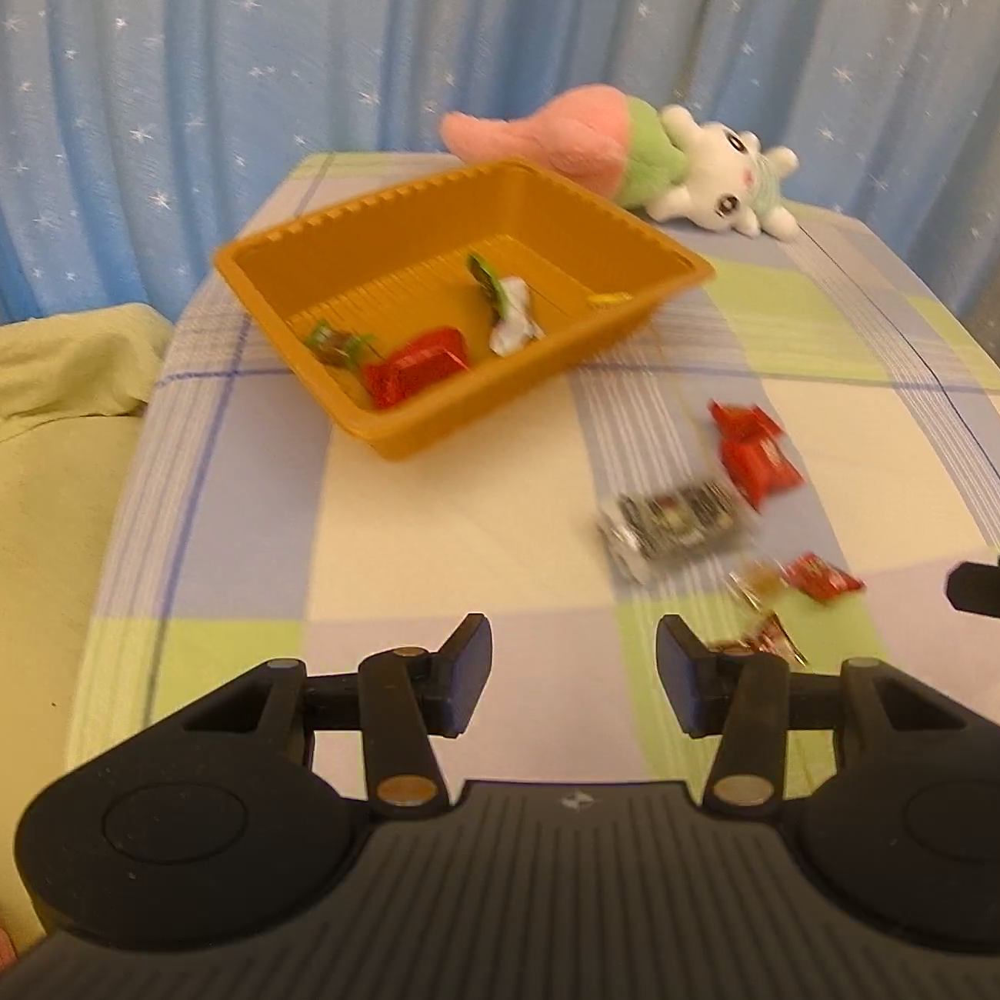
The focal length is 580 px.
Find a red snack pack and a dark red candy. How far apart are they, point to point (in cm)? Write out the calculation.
Red snack pack: at (435, 355), depth ~ 31.2 cm
Dark red candy: at (755, 463), depth ~ 31.4 cm
Difference in the image plane ~ 19.0 cm
Depth difference = 31.4 - 31.2 = 0.2 cm
Straight-line distance = sqrt(difference in the image plane**2 + depth difference**2) = sqrt(19.0**2 + 0.2**2) = 19.0 cm
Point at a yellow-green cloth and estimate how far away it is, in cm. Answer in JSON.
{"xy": [110, 355], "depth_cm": 61.1}
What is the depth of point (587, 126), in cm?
45.2
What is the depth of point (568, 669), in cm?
24.8
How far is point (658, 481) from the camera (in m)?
0.330
